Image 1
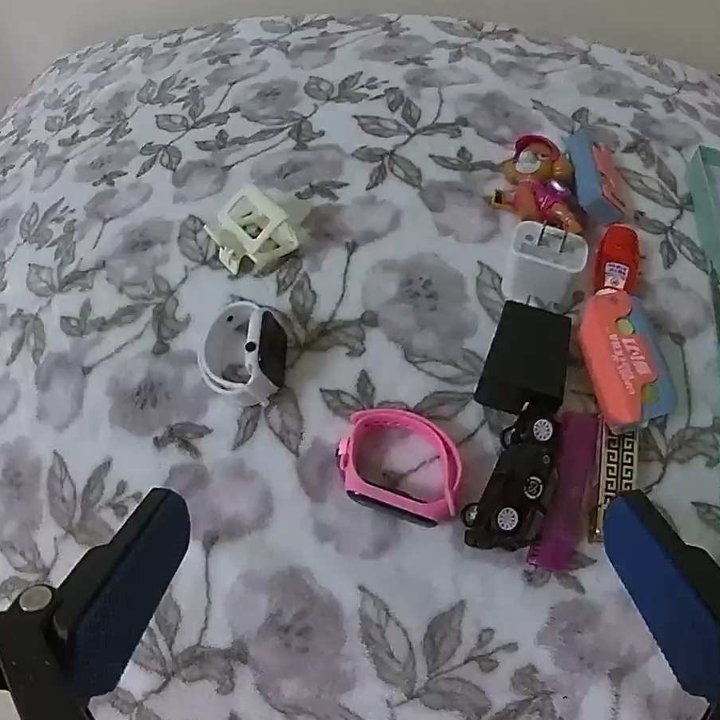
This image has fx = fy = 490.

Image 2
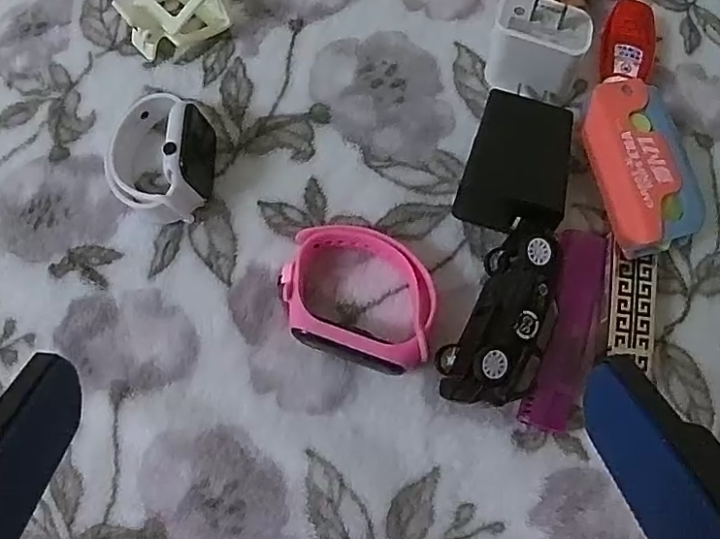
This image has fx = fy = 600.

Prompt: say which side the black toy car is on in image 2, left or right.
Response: right

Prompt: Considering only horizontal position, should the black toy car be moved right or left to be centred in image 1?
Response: left

